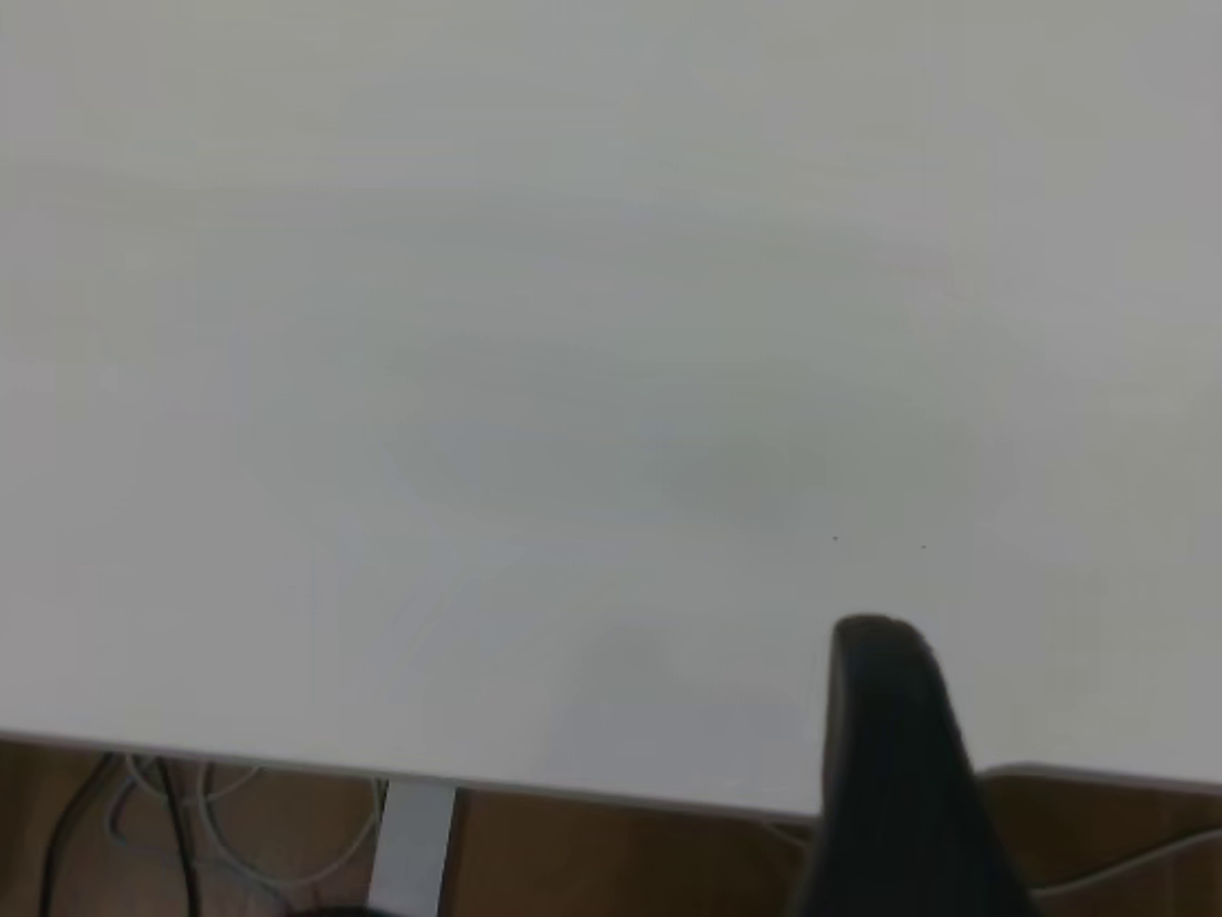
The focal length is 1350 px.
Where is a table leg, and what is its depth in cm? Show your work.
Pixel: (412, 854)
Edge pixels: (375, 842), (445, 853)
Apparent size = sqrt((445 - 375)^2 + (853 - 842)^2) = 71 px
Actual size ≈ 7.4 cm
Distance from the camera = focal length * actual size / apparent size = 1350 * 7.4 / 71 = 140.7 cm
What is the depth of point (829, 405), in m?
0.523
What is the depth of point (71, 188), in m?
0.571
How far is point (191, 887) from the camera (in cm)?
144.5
